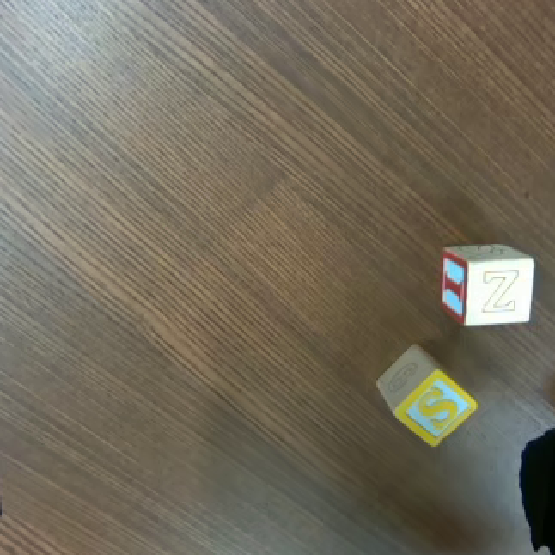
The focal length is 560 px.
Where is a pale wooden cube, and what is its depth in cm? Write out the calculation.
Position in the image: (487, 284)
Endpoints: (442, 285), (531, 285)
Apparent span = 531 - 442 = 89 px
True span ≈ 3.8 cm
Distance from the camera = focal length × true span / apparent span = 560 × 3.8 / 89 = 23.9 cm
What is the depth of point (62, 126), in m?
0.24
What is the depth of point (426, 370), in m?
0.25
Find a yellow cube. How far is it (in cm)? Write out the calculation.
Position in the image: (430, 404)
Endpoints: (392, 365), (454, 427)
Apparent span = √((454 - 392)² + (427 - 365)²) = 88 px
True span ≈ 4.0 cm
Distance from the camera = focal length × true span / apparent span = 560 × 4.0 / 88 = 25.5 cm
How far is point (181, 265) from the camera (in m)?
0.26
